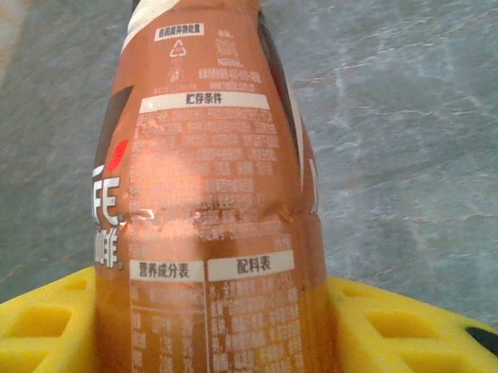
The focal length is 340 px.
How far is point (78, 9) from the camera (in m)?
0.529
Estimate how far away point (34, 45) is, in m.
0.578
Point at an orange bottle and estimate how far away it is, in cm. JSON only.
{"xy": [211, 265], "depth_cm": 5.7}
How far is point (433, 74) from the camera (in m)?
0.222
